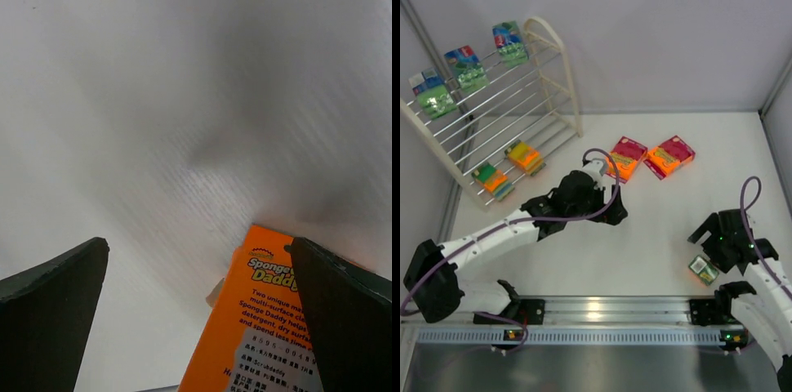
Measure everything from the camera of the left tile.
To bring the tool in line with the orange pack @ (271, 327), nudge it right.
